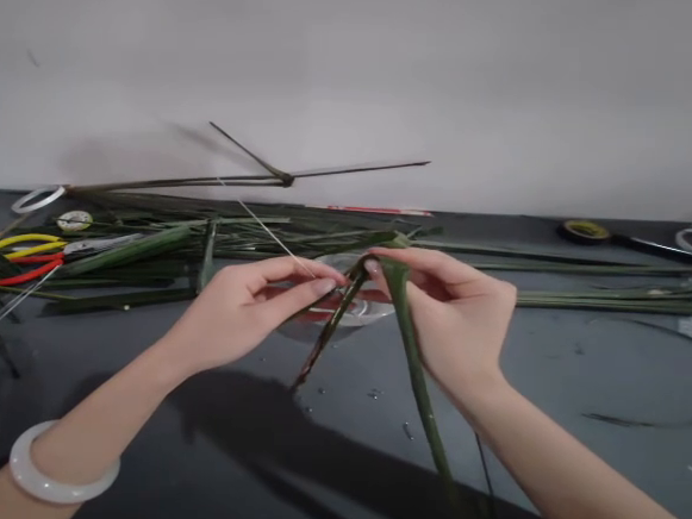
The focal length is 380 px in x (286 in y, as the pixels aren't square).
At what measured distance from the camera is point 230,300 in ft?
0.68

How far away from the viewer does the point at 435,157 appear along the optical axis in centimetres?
60.7

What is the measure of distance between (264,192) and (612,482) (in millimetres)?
516

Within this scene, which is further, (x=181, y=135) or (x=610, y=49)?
(x=610, y=49)

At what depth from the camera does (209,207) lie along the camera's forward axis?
1.732 ft

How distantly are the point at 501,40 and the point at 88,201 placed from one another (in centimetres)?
65.2

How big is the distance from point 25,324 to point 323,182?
46.1cm

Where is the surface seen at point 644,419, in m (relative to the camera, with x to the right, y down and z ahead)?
(0.261, 0.194, 0.411)

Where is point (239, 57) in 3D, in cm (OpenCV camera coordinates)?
(-13.5, -33.4, 47.2)

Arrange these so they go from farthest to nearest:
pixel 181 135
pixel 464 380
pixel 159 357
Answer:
pixel 181 135 → pixel 464 380 → pixel 159 357

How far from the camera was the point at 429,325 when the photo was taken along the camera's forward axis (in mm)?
228

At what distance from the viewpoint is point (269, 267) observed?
0.22m

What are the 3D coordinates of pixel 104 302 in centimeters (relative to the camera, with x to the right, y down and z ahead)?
(-28.1, 6.6, 38.7)

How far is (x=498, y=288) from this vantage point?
23.4cm

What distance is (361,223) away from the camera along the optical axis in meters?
0.57

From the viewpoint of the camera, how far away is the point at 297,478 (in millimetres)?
291

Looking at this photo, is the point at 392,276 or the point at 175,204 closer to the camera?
the point at 392,276

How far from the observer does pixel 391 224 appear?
58.3 centimetres

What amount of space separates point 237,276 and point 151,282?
266 mm

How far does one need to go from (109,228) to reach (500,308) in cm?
46.0

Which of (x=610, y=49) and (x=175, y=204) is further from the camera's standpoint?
(x=610, y=49)

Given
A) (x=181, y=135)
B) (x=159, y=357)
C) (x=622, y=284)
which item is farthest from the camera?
(x=622, y=284)

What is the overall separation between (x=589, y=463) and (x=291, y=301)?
0.675 ft
